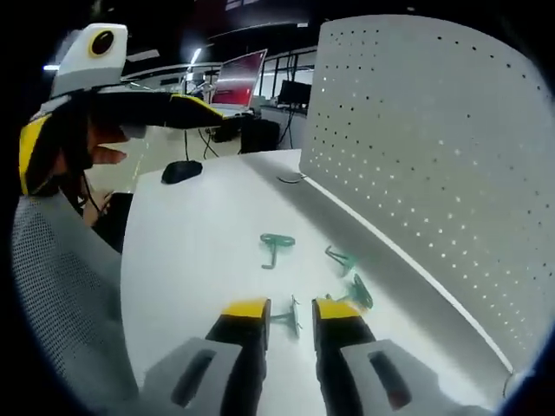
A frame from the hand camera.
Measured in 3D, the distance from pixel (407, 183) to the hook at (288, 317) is 0.227 meters.
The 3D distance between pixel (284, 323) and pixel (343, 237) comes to 0.161 meters.
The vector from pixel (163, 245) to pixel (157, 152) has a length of 3.386 meters.
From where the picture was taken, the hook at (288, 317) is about 0.161 meters away.
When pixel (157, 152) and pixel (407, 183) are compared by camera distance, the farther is pixel (157, 152).
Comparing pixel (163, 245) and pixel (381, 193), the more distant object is pixel (381, 193).
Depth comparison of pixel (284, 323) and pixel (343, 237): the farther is pixel (343, 237).
